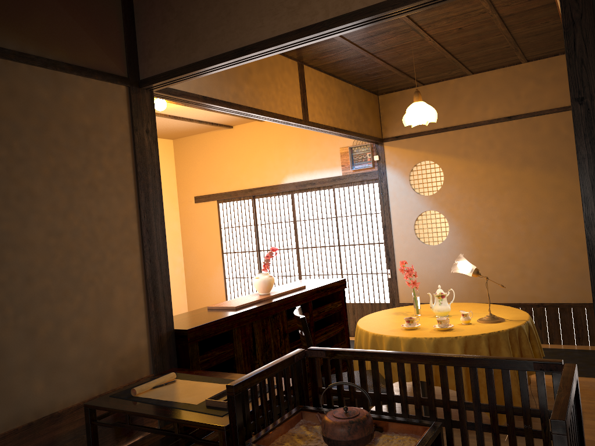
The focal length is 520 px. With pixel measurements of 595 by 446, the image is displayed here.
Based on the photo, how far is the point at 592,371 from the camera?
4.51m

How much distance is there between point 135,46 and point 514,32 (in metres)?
3.29

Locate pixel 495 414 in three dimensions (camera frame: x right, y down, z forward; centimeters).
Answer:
(79, 82, 205)

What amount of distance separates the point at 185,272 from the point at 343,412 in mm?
6583

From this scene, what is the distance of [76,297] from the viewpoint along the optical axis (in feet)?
8.60

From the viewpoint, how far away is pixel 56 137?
2.61 metres

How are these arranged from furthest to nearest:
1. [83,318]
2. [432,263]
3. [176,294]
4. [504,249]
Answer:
[176,294] → [432,263] → [504,249] → [83,318]

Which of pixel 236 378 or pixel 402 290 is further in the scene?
pixel 402 290

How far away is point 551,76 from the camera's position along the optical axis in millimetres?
5434

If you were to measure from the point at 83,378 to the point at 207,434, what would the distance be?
2.40 feet

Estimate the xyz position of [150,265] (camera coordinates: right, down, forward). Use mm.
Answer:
(-867, 339, 3032)

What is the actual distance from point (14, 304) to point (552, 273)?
16.7 feet

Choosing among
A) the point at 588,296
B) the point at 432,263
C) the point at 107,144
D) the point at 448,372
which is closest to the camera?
the point at 107,144

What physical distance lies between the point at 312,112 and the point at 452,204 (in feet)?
7.09

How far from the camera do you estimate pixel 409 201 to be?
627 centimetres

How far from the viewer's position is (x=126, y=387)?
2.69 meters

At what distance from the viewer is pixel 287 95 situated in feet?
15.0

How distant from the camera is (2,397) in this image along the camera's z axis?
2263mm

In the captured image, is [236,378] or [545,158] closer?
[236,378]

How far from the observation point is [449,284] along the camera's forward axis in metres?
6.04

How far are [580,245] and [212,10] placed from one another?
14.7ft

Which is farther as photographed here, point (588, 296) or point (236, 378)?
point (588, 296)

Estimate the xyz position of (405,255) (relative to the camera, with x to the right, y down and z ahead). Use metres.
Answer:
(1.33, 0.58, 6.31)
